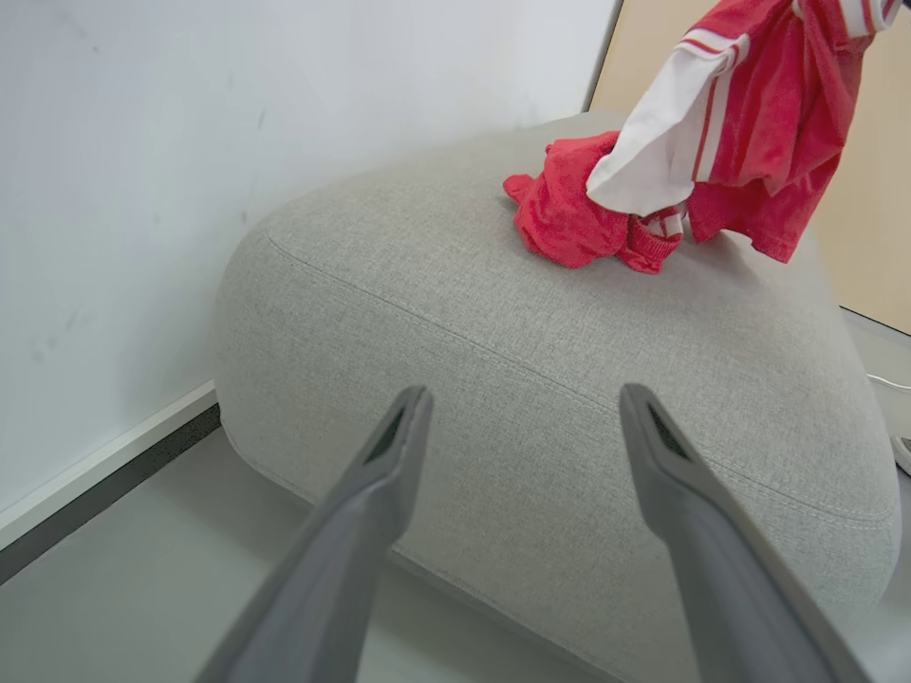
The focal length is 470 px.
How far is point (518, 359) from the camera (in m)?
0.297
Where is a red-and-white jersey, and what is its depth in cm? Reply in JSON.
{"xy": [742, 115], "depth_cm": 30.9}
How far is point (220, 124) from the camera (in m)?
0.404
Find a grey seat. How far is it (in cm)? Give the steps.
Pixel: (476, 286)
Edge pixels: (285, 205), (893, 565)
Size in pixels = √((893 - 285)² + (565 - 205)²) = 707 px
Real size ≈ 48.6 cm
Distance = focal length · real size / size in pixels = 470 · 48.6 / 707 = 32.3 cm
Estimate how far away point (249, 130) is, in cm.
43.4
